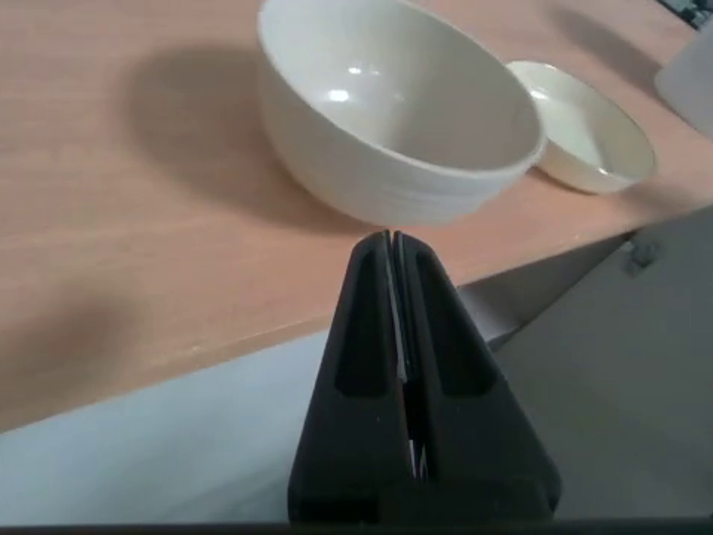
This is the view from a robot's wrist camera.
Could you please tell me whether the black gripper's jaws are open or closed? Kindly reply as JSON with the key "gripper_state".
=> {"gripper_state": "closed"}
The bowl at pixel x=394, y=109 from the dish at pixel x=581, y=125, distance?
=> 8.5 inches
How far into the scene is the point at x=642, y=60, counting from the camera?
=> 25.1 inches
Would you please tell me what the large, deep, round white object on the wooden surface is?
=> A white bowl
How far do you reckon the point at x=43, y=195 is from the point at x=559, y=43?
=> 21.2 inches
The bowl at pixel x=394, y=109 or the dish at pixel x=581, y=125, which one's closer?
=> The bowl
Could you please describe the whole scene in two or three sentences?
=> A large white bowl and a smaller, shallow cream-coloured dish sit near the edge of a light wooden surface. A black gripper points towards them from the bottom of the view, and part of another pale object is visible at the right edge. Below the surface are pale grey and white areas.
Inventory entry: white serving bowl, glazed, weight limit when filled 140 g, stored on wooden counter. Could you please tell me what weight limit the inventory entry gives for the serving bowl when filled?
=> The entry gives a weight limit of 140 g when filled.
